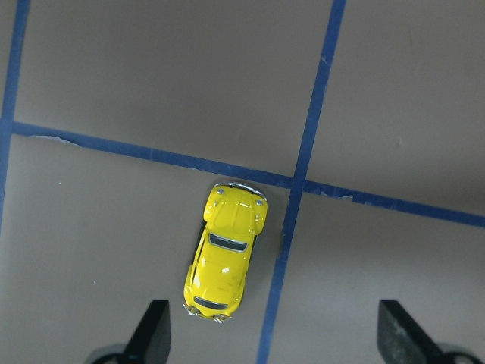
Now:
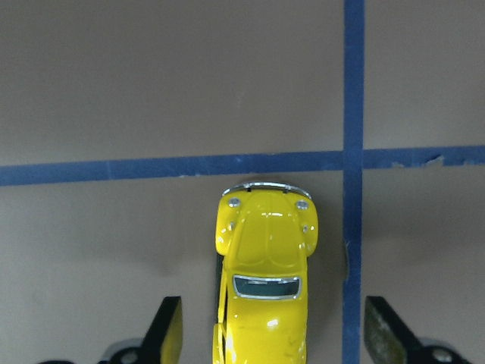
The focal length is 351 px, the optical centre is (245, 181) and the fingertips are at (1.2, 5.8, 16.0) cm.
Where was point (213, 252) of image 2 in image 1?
[201, 218]
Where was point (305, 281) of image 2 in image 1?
[250, 246]
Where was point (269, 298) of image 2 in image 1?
[226, 248]
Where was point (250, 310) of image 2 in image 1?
[214, 253]
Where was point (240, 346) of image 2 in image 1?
[204, 272]
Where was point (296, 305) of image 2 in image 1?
[240, 256]
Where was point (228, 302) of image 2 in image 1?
[203, 247]
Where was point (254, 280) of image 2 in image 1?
[221, 238]
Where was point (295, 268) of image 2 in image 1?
[246, 237]
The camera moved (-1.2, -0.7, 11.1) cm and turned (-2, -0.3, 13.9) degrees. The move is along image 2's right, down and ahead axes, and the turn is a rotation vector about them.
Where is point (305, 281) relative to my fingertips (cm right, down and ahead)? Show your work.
Same point in image 1: (250, 246)
Lens distortion: small
Corrected for the turn = (250, 246) rotated by (2, 0.3, -13.9) degrees = (266, 230)
Disparity in y = 230 - 281 = -51 px
Pixels from centre = 230 - 181 = 49 px
Depth = (focal length * move down - pixels from centre * move ahead) / disparity = (351 * (-0.7) - 49 * 11.1) / (-51) = (-245.7 - 543.9) / (-51) = -789.6 / (-51) = 15.5 cm
Right of the camera = (x - centre x) * depth / focal length = (305 - 245) * 15.5 / 351 = 2.6 cm
Down from the camera = (y - centre y) * depth / focal length = (281 - 181) * 15.5 / 351 = 4.4 cm
From the fingertips = (right, down, depth) - fingertips = (2.6, 4.4, 15.5) - (1.2, 5.8, 16.0) = (1.4, -1.4, -0.5) cm
Between the fingers? maybe
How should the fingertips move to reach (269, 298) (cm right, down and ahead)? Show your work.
Same point in image 1: (226, 248)
Lens distortion: small
Corrected for the turn = (226, 248) rotated by (2, 0.3, -13.9) degrees = (243, 238)
Disparity in y = 238 - 298 = -60 px
Pixels from centre = 238 - 181 = 57 px
Depth = (focal length * move down - pixels from centre * move ahead) / disparity = (351 * (-0.7) - 57 * 11.1) / (-60) = (-245.7 - 632.7) / (-60) = -878.4 / (-60) = 14.6 cm
Right of the camera = (x - centre x) * depth / focal length = (269 - 245) * 14.6 / 351 = 1.0 cm
Down from the camera = (y - centre y) * depth / focal length = (298 - 181) * 14.6 / 351 = 4.9 cm
From the fingertips = (right, down, depth) - fingertips = (1.0, 4.9, 14.6) - (1.2, 5.8, 16.0) = (-0.2, -0.9, -1.4) cm
Between the fingers? maybe
